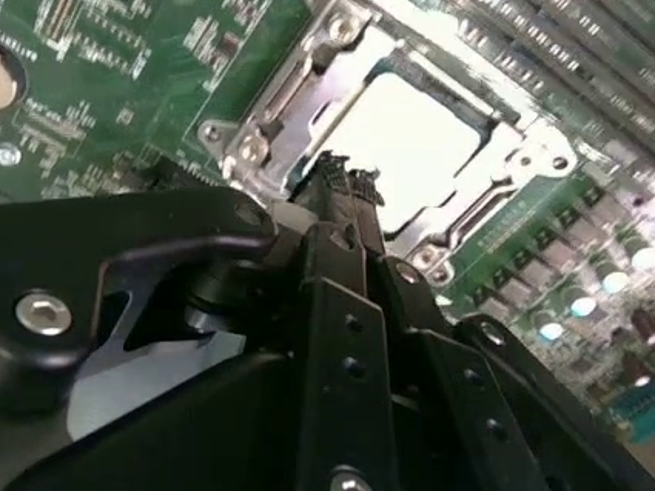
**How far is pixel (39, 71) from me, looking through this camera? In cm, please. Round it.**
18

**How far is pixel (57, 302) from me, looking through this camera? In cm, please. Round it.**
7

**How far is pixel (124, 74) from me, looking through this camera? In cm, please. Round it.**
18

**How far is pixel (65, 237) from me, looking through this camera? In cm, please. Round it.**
8

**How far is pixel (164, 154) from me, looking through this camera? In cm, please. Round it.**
19

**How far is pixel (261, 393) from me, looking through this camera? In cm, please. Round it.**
8

